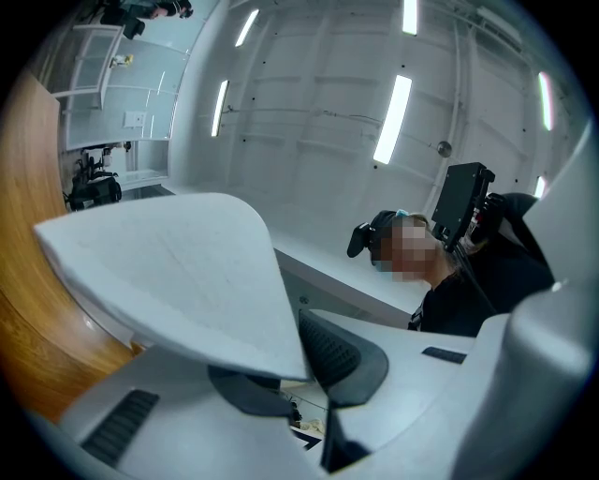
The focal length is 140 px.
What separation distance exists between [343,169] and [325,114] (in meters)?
1.07

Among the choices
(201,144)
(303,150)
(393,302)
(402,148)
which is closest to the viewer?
(393,302)

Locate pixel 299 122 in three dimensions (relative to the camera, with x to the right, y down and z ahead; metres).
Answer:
(0.009, -2.284, 2.290)

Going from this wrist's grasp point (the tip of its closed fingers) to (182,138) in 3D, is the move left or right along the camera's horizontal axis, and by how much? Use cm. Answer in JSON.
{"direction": "left", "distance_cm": 292.1}

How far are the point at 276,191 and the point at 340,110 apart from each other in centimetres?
202.5

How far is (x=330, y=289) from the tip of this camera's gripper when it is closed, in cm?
154.3

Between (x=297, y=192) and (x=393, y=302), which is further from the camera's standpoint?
(x=297, y=192)

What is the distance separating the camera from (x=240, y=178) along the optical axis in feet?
10.72

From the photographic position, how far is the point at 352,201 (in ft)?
7.92

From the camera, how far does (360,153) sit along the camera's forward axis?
2.07 metres

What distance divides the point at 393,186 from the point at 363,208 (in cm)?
64.0

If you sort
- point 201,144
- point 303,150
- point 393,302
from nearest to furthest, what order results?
point 393,302 < point 303,150 < point 201,144

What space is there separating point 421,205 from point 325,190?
1.71m

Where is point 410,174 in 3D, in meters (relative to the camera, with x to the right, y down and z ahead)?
(1.786, -1.034, 1.794)

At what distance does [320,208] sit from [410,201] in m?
1.61

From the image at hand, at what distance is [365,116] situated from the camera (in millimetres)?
1731

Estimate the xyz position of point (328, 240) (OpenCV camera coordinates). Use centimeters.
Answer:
(47.2, 1.5, 216.1)

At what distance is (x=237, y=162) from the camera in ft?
10.28

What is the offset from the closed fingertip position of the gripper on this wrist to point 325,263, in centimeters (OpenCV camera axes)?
(30.9, 23.8, 153.8)

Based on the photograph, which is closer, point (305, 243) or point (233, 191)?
point (305, 243)

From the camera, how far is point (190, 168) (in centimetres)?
310.0

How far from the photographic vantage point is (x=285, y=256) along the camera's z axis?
5.240 ft

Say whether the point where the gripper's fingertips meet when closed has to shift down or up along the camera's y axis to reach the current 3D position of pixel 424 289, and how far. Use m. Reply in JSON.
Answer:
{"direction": "down", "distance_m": 0.706}

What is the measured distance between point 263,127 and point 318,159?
1.52 meters

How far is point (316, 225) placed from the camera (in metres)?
2.48

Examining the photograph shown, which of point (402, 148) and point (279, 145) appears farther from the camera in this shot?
point (279, 145)

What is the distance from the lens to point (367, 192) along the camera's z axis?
2.25m
